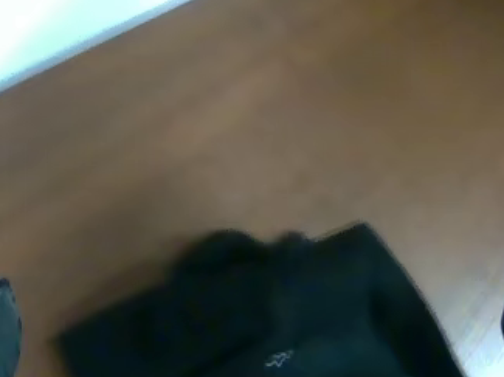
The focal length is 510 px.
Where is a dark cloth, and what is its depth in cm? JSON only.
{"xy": [289, 320], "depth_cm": 32.1}
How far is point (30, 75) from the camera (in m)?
0.45
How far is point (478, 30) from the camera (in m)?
0.63
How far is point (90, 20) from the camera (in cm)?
45.3
